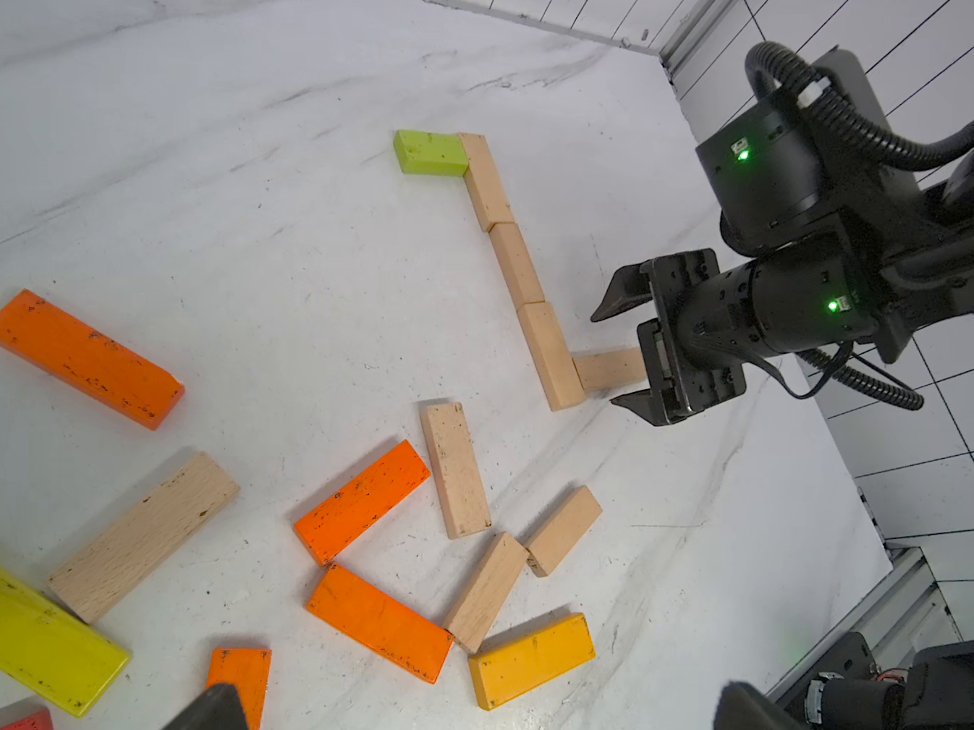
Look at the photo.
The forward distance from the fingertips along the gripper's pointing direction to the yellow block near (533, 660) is 0.162 metres.
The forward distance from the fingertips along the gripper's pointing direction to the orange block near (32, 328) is 0.188 metres.
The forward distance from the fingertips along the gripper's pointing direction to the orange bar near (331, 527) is 0.174 metres.
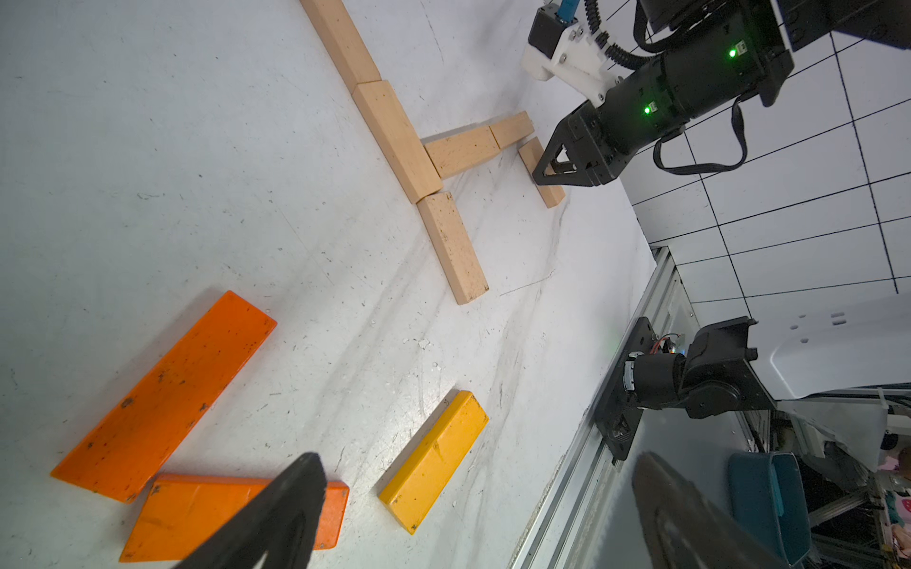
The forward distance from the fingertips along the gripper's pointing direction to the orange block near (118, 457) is 0.027 metres.
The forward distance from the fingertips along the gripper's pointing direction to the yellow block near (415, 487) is 0.069 metres.
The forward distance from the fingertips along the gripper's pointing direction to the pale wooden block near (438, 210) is 0.200 metres.
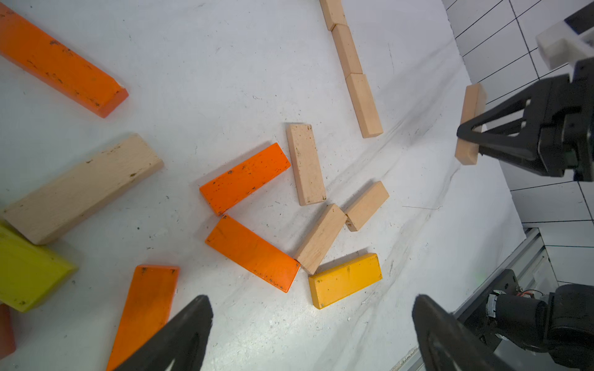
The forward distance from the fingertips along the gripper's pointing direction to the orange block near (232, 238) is 0.085 metres.
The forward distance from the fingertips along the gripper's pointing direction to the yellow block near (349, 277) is 0.103 metres.
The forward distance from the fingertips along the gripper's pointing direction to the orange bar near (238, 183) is 0.117 metres.
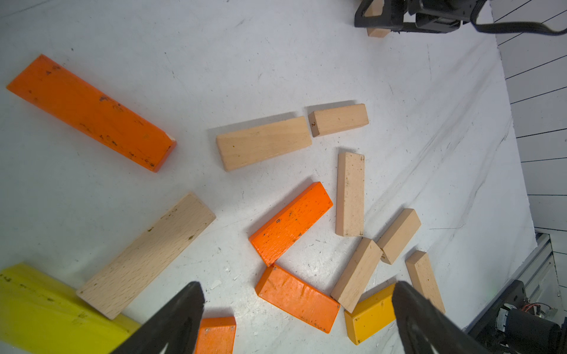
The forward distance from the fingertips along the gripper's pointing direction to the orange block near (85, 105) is 0.078 metres.
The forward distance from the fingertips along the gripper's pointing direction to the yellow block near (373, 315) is 0.073 metres.
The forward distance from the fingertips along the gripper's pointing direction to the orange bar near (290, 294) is 0.058 metres.
